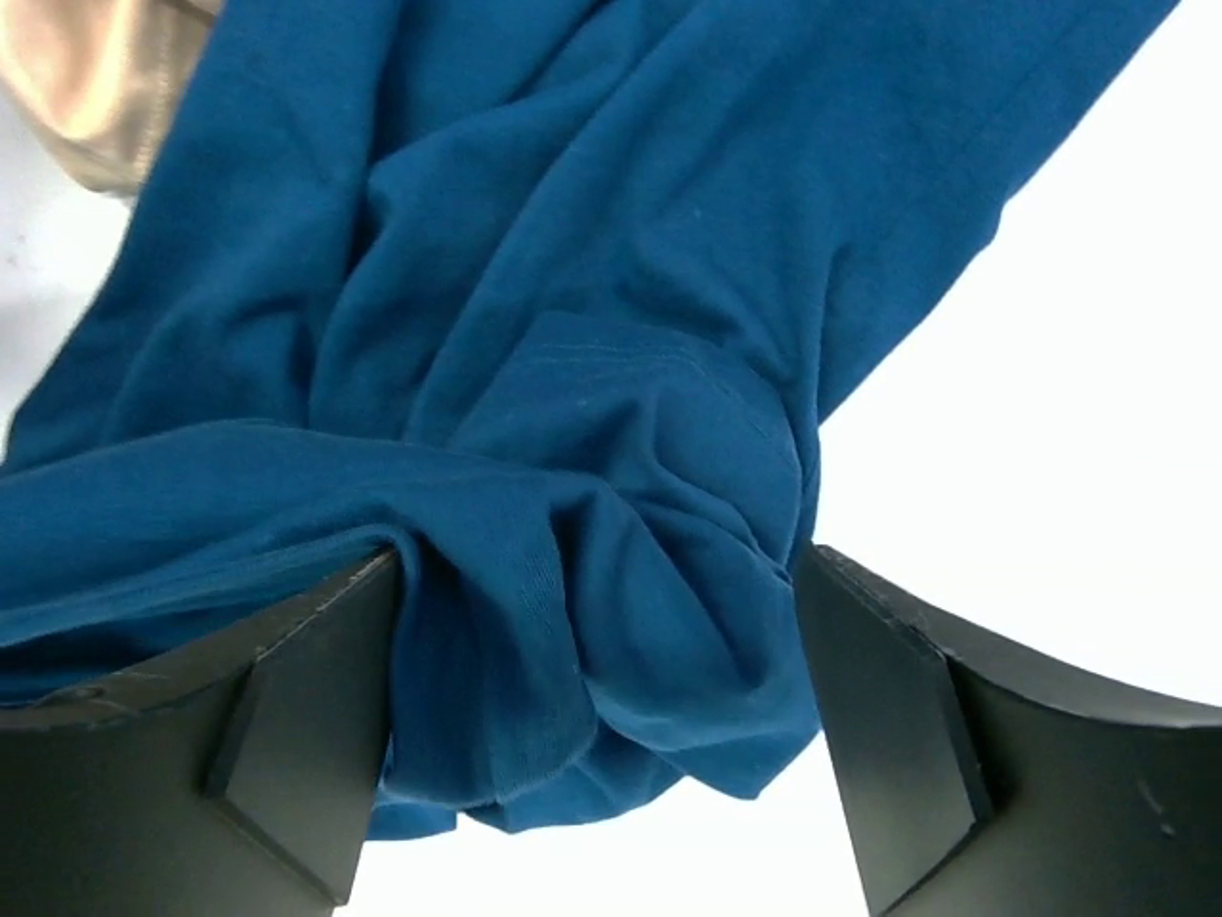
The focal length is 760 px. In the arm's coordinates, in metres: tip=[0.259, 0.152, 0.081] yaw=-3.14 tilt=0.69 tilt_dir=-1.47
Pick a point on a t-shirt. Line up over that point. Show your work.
T-shirt: at (573, 478)
Going straight down, the gripper lands at: (606, 554)
Error right in the picture ≈ -0.007 m
Error up in the picture ≈ 0.015 m
Picture right, in the arm's axes = (cos(yaw), sin(yaw)) = (cos(-3.14), sin(-3.14)) = (-1.000, -0.002)
Picture up, in the arm's axes = (-sin(yaw), cos(yaw)) = (0.002, -1.000)
Move = error right × picture right + error up × picture up = -0.007 × (-1.000, -0.002) + 0.015 × (0.002, -1.000) = (0.007, -0.015) m
New position = tip + move = (0.259, 0.152) + (0.007, -0.015) = (0.266, 0.137) m
Length of the move = √(0.007² + (-0.015)²) = 0.017 m
Already lined up (within 0.02 m)? 0.017 < 0.02, so yes
